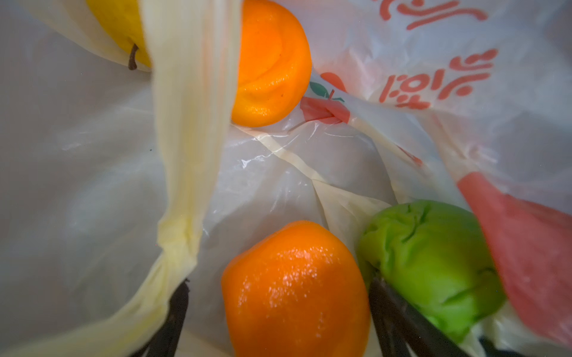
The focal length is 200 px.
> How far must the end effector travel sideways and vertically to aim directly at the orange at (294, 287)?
0.8 cm right, 0.6 cm up
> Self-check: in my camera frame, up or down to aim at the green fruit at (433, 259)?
Up
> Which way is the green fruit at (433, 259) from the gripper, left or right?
Right
